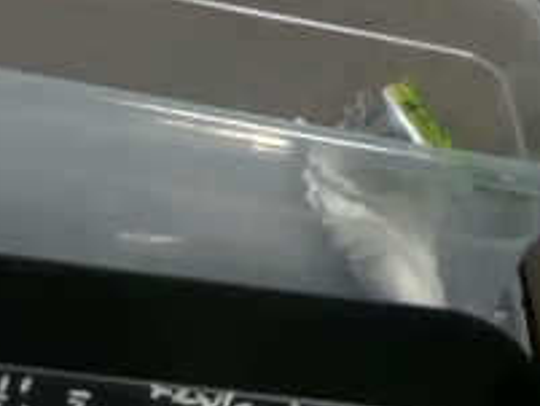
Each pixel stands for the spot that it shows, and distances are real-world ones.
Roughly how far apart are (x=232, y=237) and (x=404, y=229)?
0.056 meters

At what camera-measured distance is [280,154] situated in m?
0.258

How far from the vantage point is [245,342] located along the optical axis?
289 millimetres

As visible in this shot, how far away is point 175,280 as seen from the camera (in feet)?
0.909

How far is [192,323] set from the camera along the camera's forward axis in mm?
285

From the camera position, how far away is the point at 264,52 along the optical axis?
37.6cm

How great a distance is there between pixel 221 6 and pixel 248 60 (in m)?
0.028

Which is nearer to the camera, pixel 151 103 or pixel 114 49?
pixel 151 103

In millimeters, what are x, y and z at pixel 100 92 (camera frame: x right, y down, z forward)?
(-49, -32, 251)

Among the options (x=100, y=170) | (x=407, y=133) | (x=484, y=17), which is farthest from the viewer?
(x=484, y=17)

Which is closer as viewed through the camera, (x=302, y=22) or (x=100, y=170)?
(x=100, y=170)

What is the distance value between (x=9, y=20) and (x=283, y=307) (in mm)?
188

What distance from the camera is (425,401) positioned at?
0.300 metres

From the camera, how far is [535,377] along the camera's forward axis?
27.6cm

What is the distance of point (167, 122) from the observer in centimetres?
25.2

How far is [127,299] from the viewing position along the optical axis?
0.921 feet

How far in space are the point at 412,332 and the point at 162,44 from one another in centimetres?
17.0

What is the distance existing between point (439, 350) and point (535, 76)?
10.6 centimetres

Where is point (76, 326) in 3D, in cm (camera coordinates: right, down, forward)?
(-6.1, 3.9, 28.5)

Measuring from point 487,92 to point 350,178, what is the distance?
12.1cm

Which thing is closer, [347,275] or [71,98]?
[71,98]

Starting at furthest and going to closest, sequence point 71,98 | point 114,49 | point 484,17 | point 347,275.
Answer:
point 114,49
point 484,17
point 347,275
point 71,98

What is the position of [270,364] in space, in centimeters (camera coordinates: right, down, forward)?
(0.0, 5.2, 29.4)
